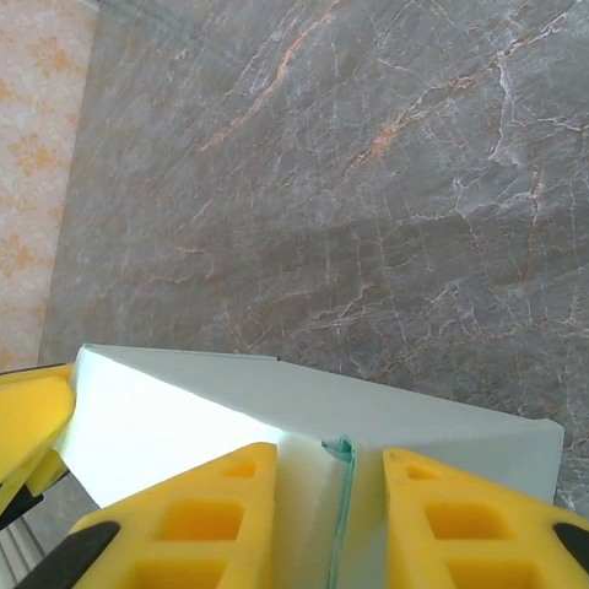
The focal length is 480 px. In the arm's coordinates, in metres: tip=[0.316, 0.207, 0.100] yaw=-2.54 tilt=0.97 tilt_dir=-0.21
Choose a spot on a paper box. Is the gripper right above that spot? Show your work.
Paper box: pixel (157, 411)
Going straight down, the gripper lands at: (526, 436)
Offset right in the picture ≈ -0.061 m
Offset up in the picture ≈ 0.009 m
Picture right, in the arm's axes = (cos(yaw), sin(yaw)) = (cos(-2.54), sin(-2.54)) = (-0.824, -0.566)
Picture up, in the arm's axes = (-sin(yaw), cos(yaw)) = (0.566, -0.824)
Move = offset right · picture right + offset up · picture up = -0.061 · (-0.824, -0.566) + 0.009 · (0.566, -0.824) = (0.055, 0.027) m
Goal = tip + move = (0.316, 0.207) + (0.055, 0.027) = (0.371, 0.234) m
Length of the move = √(0.055² + 0.027²) = 0.061 m
Lined up (within 0.02 m)? 0.061 ≥ 0.02, so no
